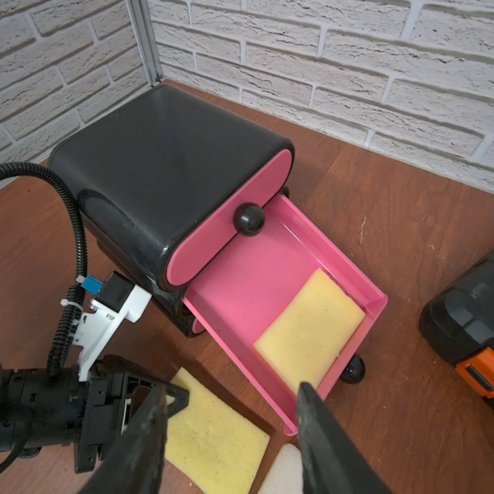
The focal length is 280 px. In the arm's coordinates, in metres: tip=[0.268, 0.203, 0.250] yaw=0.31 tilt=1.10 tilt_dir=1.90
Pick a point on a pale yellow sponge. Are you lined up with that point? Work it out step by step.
Pale yellow sponge: pixel (215, 445)
Going straight down, the gripper lands at: (245, 443)
Error right in the image: about -0.029 m
Error up in the image: about -0.002 m
Image right, in the arm's axes = (cos(yaw), sin(yaw)) = (cos(0.31), sin(0.31)) = (0.952, 0.305)
Image up, in the arm's axes = (-sin(yaw), cos(yaw)) = (-0.305, 0.952)
Move = error right * image right + error up * image up = -0.029 * (0.952, 0.305) + (-0.002) * (-0.305, 0.952) = (-0.027, -0.011) m
Goal = tip + move = (0.268, 0.203) + (-0.027, -0.011) = (0.241, 0.192) m
Length of the move = sqrt((-0.027)^2 + (-0.011)^2) = 0.029 m
Lined up (within 0.02 m)? 0.029 >= 0.02, so no
